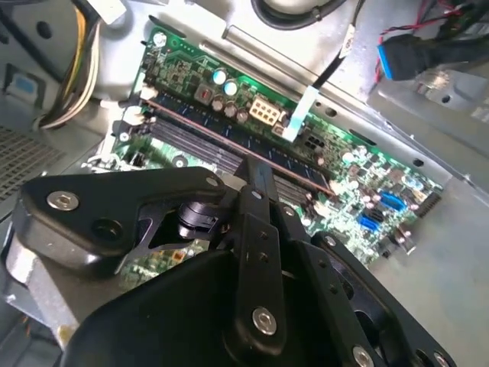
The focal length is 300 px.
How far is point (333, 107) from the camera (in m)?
0.217
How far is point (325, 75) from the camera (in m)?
0.193
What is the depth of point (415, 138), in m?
0.153
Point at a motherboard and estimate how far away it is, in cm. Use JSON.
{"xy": [208, 115], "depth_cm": 19.8}
